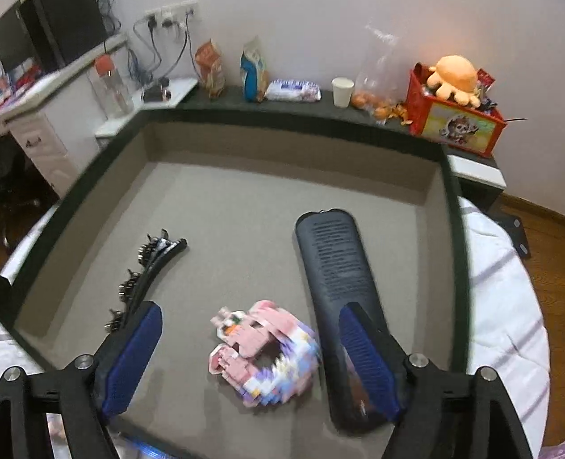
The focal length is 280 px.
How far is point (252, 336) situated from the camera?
0.455 ft

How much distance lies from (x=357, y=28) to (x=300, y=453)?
104.0 centimetres

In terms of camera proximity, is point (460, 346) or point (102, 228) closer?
point (460, 346)

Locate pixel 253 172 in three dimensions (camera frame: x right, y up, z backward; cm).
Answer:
(-2.6, 5.2, -24.6)

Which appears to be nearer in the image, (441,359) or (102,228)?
(441,359)

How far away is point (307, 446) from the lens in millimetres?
122

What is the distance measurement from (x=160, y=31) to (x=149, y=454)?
1.23m

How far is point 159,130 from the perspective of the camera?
24.2 cm

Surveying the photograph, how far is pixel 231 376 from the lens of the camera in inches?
5.11

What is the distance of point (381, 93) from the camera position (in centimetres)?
83.4

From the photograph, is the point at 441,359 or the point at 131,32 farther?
the point at 131,32

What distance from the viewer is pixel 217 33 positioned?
2.700 ft

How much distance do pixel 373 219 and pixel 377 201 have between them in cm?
2.1

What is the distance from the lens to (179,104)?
92.6 cm

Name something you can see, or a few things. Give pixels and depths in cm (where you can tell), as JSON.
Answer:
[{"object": "orange plush", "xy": [455, 74], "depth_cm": 61.8}, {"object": "block toy", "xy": [263, 348], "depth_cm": 13.7}, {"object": "dark shelf", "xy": [299, 110]}, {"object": "remote", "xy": [337, 268], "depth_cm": 17.5}, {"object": "paper cup", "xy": [342, 92], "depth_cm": 84.3}, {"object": "hair clip", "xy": [147, 273], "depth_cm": 17.6}]

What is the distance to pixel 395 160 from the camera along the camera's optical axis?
20.9 centimetres

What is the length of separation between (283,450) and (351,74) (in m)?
1.06

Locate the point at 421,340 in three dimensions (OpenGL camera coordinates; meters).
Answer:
(0.092, -0.071, -0.153)
